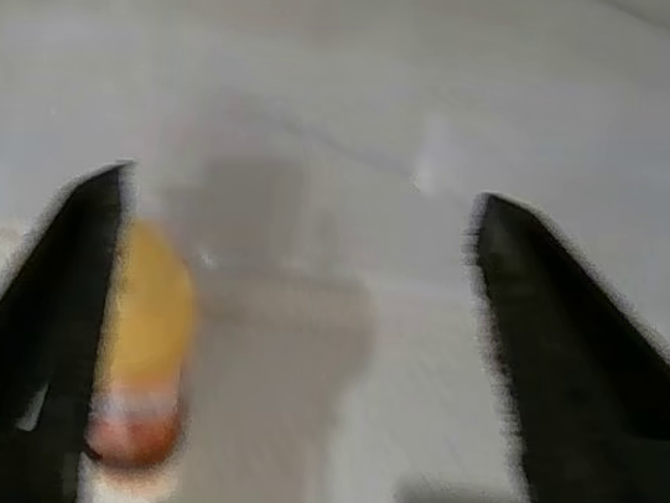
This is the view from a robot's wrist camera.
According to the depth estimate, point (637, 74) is 34.7 cm from the camera.
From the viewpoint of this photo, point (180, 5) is 32.0 cm away.
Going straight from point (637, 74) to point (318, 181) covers 15.7 cm.
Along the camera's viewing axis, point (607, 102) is 36.3 cm out.
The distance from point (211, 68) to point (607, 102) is 17.2 cm.
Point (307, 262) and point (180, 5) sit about 20.3 cm from each other.
